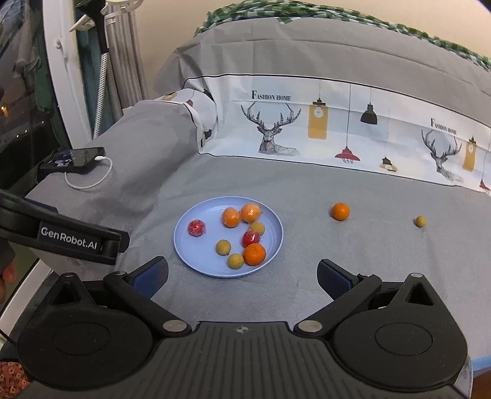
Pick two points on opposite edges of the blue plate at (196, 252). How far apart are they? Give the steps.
Real size ~ 19.8 cm
Opposite edges: (173, 237), (283, 237)
Size in pixels = 283 - 173 = 110 px
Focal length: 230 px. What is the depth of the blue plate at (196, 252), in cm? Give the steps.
Depth = focal length * real size / size in pixels = 230 * 19.8 / 110 = 41.4 cm
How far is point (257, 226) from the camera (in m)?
0.421
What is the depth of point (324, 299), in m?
0.319
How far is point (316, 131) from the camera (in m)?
0.678
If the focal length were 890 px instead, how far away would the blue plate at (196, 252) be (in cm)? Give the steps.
Depth = focal length * real size / size in pixels = 890 * 19.8 / 110 = 160.2 cm
